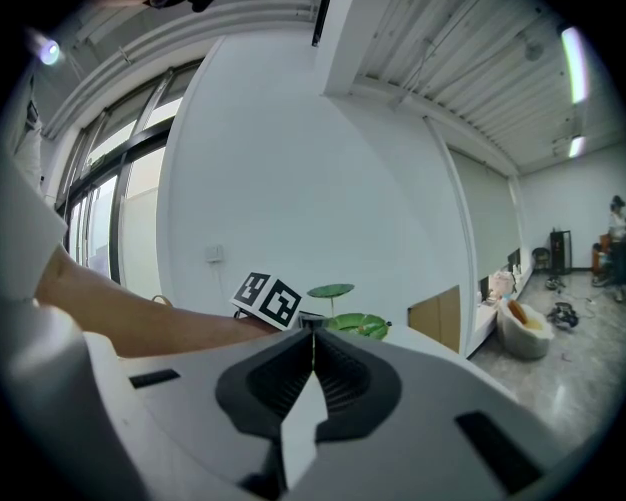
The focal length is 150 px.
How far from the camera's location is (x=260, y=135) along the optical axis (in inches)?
30.58

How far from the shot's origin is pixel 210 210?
713mm

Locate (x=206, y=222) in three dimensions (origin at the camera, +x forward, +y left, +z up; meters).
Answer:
(0.706, 0.570, 0.151)

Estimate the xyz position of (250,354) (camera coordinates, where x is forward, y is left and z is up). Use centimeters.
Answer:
(6.3, 3.1, -5.2)

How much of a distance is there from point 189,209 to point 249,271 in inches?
19.70

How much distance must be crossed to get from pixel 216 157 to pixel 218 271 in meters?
0.670

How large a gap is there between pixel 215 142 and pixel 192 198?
390mm

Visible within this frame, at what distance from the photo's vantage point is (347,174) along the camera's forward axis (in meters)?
0.844

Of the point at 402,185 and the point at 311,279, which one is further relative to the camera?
the point at 402,185

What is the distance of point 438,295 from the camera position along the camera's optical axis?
2.902 ft

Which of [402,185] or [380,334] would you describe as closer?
[380,334]

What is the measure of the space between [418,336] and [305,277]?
0.585 metres

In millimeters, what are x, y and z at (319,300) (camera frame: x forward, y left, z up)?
(769, -34, -264)

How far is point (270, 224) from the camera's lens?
757 mm

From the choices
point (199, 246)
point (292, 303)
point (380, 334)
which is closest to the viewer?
point (292, 303)

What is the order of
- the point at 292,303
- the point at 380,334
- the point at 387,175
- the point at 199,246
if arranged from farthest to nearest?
the point at 387,175, the point at 199,246, the point at 380,334, the point at 292,303

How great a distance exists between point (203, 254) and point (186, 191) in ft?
1.300

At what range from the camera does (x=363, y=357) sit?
0.202 feet

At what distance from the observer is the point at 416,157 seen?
0.969m

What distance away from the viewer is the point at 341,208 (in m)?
0.822

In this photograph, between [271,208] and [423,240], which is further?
[423,240]

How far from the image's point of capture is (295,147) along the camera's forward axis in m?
0.805

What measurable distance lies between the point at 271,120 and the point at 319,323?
1157 millimetres
